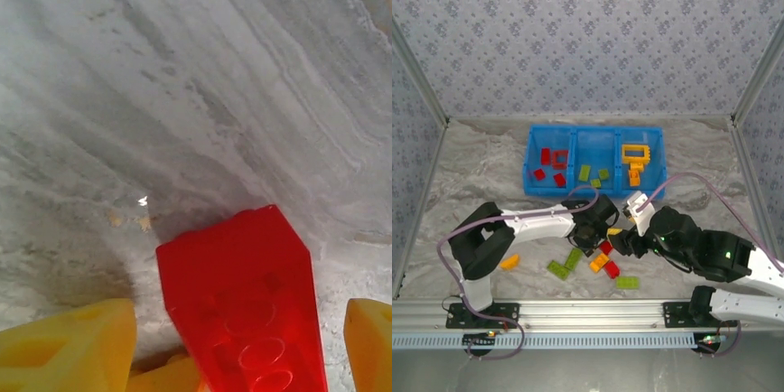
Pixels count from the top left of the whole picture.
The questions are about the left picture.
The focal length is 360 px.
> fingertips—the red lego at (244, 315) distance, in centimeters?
1.2 cm
